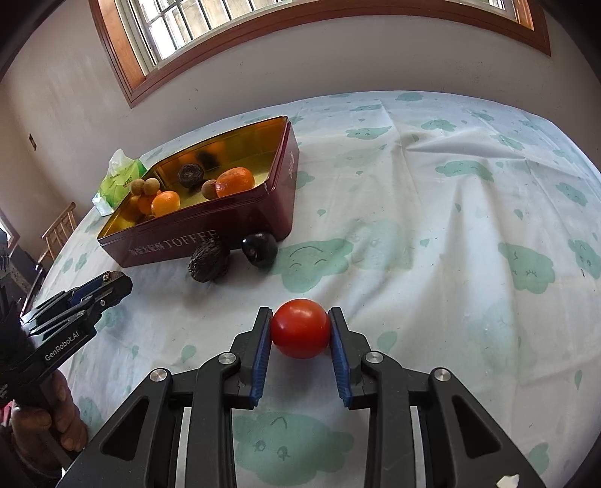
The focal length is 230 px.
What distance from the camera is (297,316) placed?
104mm

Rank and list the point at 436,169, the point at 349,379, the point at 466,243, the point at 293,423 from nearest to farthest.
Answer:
the point at 349,379 < the point at 293,423 < the point at 466,243 < the point at 436,169

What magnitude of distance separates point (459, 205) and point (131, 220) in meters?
0.388

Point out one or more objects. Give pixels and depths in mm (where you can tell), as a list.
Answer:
- tin (195, 244)
- red tomato (299, 329): 101 mm
- wooden chair (60, 229)

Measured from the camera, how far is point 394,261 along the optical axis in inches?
5.66

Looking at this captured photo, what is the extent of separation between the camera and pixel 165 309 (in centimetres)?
16.9

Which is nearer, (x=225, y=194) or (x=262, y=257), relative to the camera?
(x=262, y=257)

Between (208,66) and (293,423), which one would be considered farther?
(208,66)

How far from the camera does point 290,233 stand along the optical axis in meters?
0.188

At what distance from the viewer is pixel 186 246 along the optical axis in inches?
7.56

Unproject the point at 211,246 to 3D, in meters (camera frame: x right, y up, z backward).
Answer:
(-0.064, 0.007, -0.159)

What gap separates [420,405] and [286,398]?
0.072m

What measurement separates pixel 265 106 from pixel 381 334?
28.65 inches

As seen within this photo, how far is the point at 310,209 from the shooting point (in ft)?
0.661

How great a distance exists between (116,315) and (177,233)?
0.121m

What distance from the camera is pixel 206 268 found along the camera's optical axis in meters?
0.157

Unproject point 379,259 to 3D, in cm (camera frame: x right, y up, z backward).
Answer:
(5.3, -0.2, -14.8)

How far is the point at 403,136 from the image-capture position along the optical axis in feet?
0.775
